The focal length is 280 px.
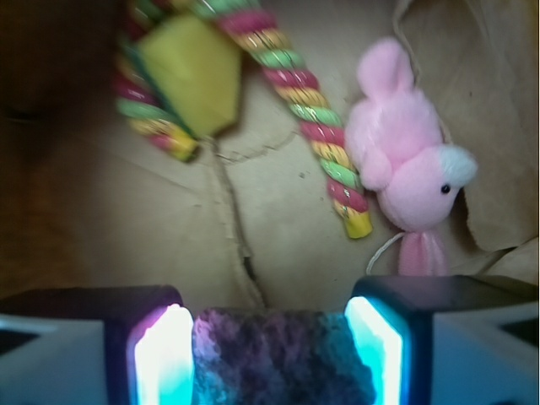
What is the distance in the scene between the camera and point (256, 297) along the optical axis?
14.4cm

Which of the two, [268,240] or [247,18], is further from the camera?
[268,240]

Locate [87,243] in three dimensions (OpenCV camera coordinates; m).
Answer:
(-0.098, 0.022, 0.156)

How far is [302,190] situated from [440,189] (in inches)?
2.49

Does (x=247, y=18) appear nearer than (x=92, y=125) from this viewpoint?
Yes

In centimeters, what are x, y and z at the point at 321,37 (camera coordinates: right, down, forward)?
(3.4, -8.9, 14.4)

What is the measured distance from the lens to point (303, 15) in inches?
5.62

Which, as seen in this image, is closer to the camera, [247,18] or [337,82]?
[247,18]

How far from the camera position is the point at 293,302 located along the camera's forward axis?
0.147 meters

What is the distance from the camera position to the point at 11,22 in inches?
3.75

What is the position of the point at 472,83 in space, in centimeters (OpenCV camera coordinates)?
(11.1, -6.3, 13.3)

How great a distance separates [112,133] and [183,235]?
71 millimetres

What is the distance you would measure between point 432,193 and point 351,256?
0.171ft

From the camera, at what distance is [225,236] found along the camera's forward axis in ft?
0.478

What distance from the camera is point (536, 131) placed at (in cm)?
12.6

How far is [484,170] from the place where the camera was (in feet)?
0.414

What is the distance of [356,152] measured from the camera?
120mm

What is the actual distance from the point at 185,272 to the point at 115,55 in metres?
0.124

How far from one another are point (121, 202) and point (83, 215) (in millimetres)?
25

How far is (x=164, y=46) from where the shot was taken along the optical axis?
104 millimetres
